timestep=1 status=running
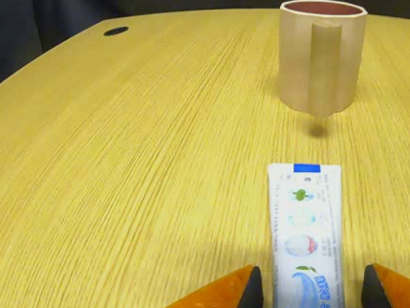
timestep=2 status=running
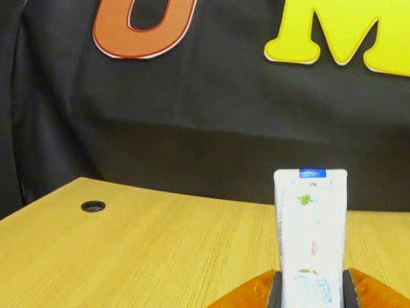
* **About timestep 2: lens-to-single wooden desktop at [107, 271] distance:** 14.9 in.
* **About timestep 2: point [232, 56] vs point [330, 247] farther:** Point [232, 56].
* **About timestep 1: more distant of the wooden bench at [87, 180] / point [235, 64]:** Point [235, 64].
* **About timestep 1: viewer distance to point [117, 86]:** 13.5 in.
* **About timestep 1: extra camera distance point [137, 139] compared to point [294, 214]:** 3.6 in.
